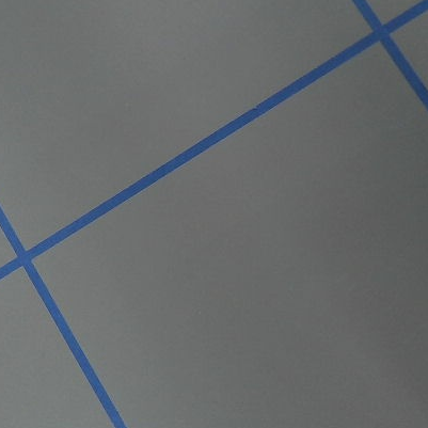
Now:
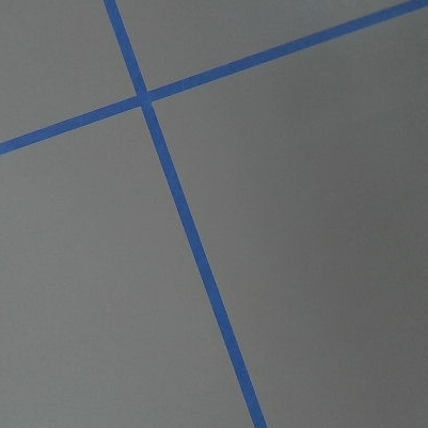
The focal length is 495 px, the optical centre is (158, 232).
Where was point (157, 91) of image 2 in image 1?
[35, 248]
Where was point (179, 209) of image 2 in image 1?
[74, 349]
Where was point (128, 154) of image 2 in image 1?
[21, 309]
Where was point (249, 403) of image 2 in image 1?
out of view
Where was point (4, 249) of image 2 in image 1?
out of view
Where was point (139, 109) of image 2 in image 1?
[21, 269]
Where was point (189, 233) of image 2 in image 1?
[86, 368]
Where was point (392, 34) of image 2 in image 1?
[227, 154]
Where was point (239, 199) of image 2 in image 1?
[122, 330]
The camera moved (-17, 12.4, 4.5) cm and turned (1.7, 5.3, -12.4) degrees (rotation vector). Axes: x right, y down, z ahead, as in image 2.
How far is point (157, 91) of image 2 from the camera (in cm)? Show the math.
Same point in image 1: (35, 248)
Lens distortion: small
Corrected for the turn = (35, 248) rotated by (-1.7, -5.3, 12.4) degrees = (-17, 231)
Shift in x = -17 - 157 = -174 px
Pixels from centre = -17 - 158 = -175 px
Depth = (focal length · move right - pixels from centre · move ahead) / shift = (495 · (-17) - (-175) · 4.5) / (-174) = (-8415 - (-787.5)) / (-174) = -7627.5 / (-174) = 43.8 cm
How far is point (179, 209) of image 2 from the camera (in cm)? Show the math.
Same point in image 1: (74, 349)
Lens distortion: small
Corrected for the turn = (74, 349) rotated by (-1.7, -5.3, 12.4) degrees = (0, 341)
Shift in x = 0 - 179 = -179 px
Pixels from centre = 0 - 158 = -158 px
Depth = (focal length · move right - pixels from centre · move ahead) / shift = (495 · (-17) - (-158) · 4.5) / (-179) = (-8415 - (-711)) / (-179) = -7704 / (-179) = 43.0 cm
